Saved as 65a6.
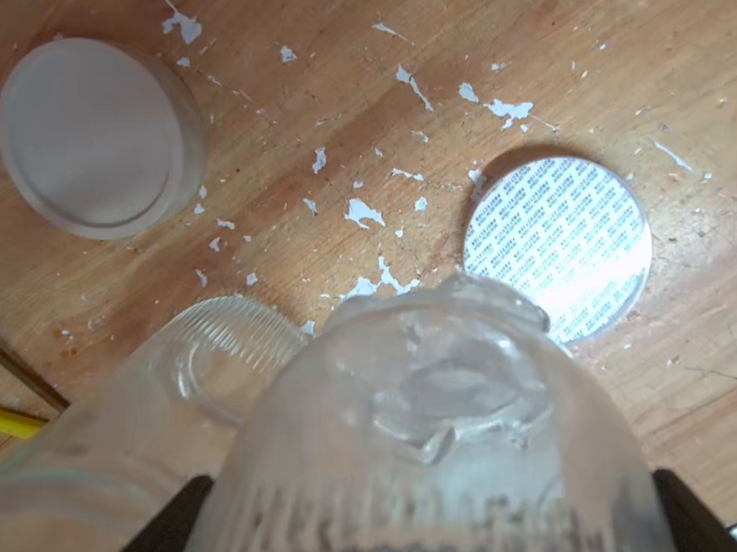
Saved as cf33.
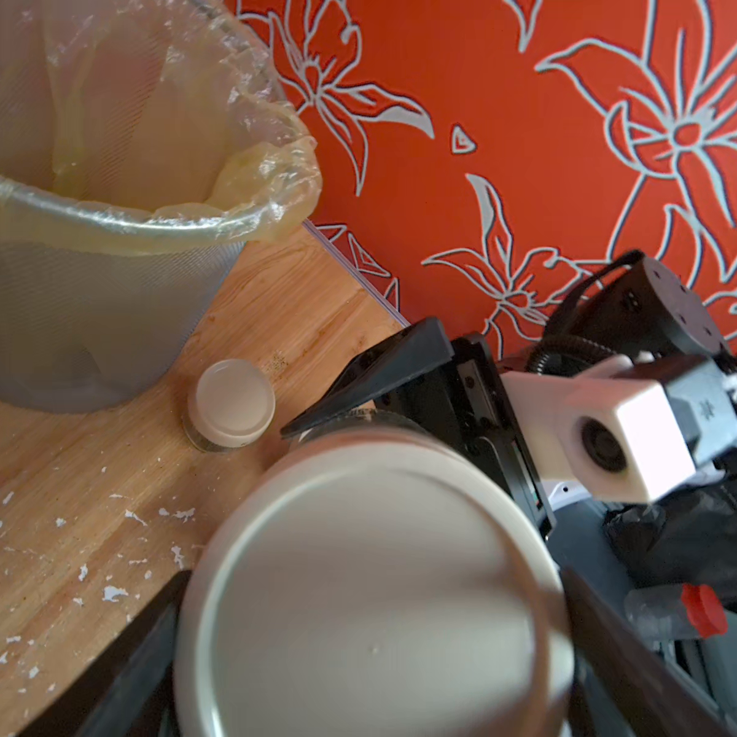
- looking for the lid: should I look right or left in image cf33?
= left
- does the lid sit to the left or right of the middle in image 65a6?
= left
